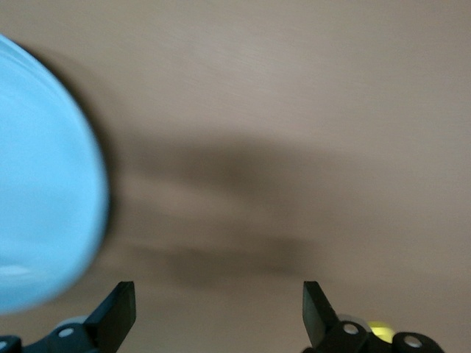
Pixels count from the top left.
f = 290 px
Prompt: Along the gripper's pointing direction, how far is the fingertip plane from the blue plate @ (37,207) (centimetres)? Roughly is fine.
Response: 4 centimetres

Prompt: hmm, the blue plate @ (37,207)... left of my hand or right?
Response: left

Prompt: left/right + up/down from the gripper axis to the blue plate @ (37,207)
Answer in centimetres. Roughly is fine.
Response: 13 centimetres left, then 4 centimetres up

